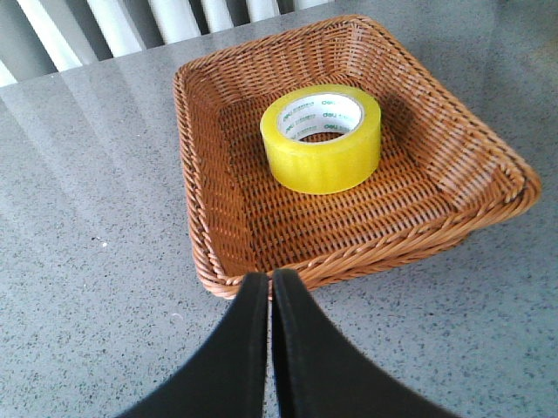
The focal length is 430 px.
Q1. Looking at this photo, is the spot at pixel column 365, row 347 or the spot at pixel column 114, row 97 farther from where the picture was taken?
A1. the spot at pixel column 114, row 97

Q2. Work out how far the spot at pixel column 510, row 349 is from the camera's viewpoint. [centimetres] A rough figure will do.
A2. 28 centimeters from the camera.

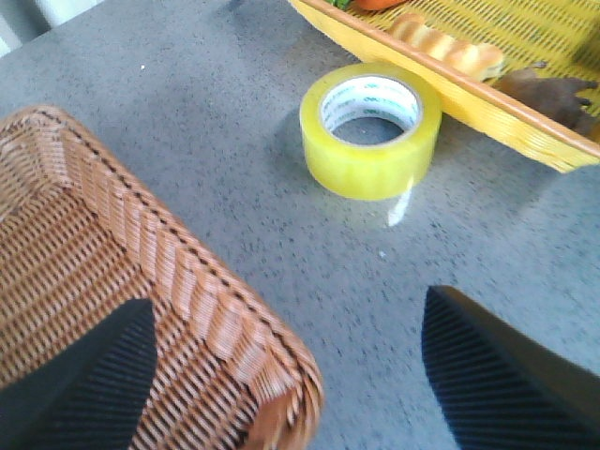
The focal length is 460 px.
Q3. Looking at this photo, is the spot at pixel column 360, row 328 or the spot at pixel column 255, row 342 farther from where the picture was taken?
A3. the spot at pixel column 360, row 328

Q4. Work out how far the spot at pixel column 574, row 243 is from the camera's viewpoint. [centimetres] A rough figure will do.
A4. 33 centimeters from the camera.

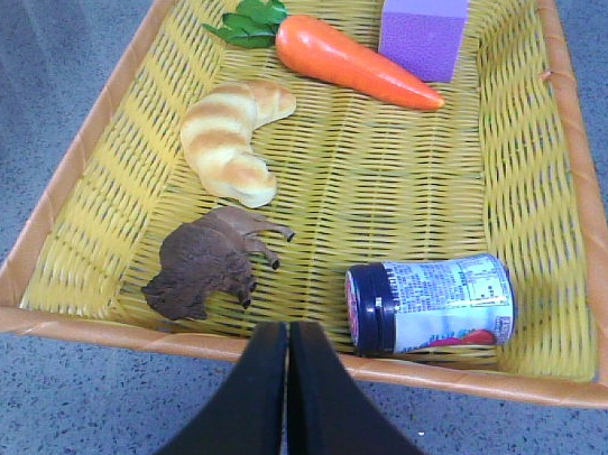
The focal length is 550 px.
Q5. Looking at this photo, is the spot at pixel column 196, row 217 or the spot at pixel column 1, row 103 farther from where the picture was taken?
A5. the spot at pixel column 1, row 103

Q6. Work out how far the spot at pixel column 375, row 400 is from the camera's viewpoint. [centimetres] A rough figure will do.
A6. 31 centimeters from the camera.

